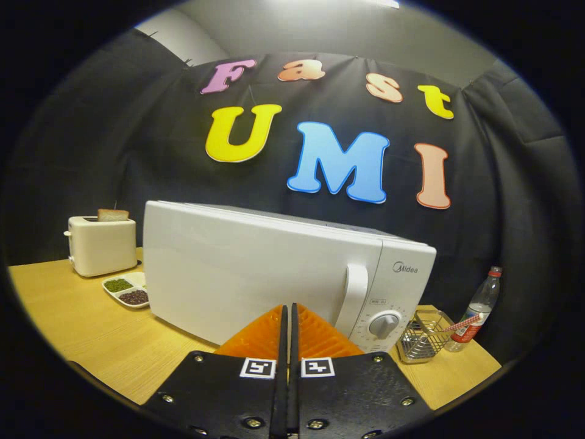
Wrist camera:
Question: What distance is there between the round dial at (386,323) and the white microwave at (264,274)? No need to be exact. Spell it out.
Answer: six inches

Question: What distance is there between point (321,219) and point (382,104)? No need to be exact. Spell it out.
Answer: twenty-four inches

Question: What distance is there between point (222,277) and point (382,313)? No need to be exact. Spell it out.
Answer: seven inches

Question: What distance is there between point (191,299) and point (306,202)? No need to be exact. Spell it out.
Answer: nineteen inches

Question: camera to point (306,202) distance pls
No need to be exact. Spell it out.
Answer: twenty-five inches

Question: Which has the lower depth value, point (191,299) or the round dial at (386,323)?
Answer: the round dial at (386,323)

